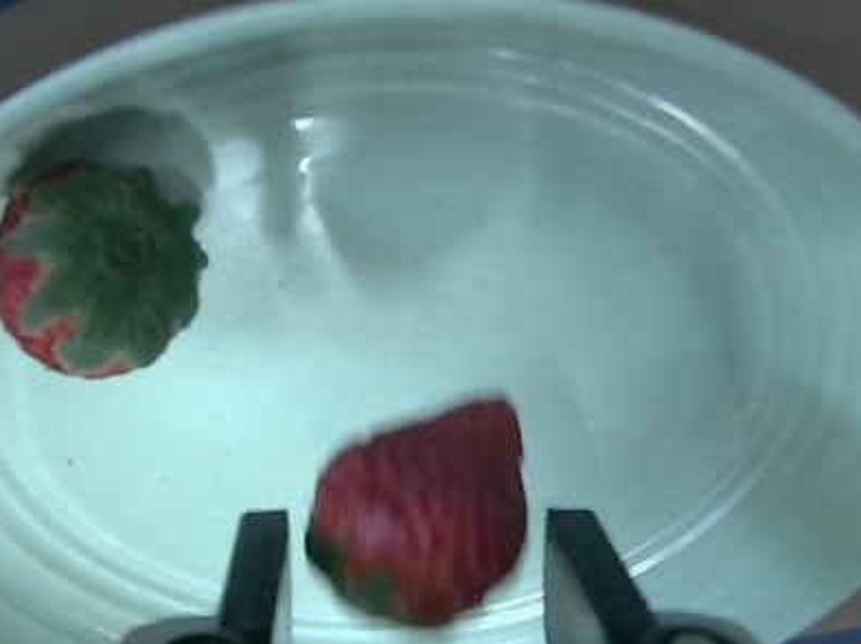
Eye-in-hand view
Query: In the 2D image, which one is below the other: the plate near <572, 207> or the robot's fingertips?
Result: The robot's fingertips.
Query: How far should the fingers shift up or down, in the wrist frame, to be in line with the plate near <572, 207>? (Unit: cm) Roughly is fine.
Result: Up 5 cm.
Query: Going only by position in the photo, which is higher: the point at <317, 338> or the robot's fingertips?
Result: The point at <317, 338>.
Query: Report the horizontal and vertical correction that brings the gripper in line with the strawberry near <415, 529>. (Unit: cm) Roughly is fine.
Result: Left 0 cm, up 1 cm.
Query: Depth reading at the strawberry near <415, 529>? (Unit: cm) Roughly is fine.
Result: 15 cm.
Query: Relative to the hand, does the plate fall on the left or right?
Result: Right.
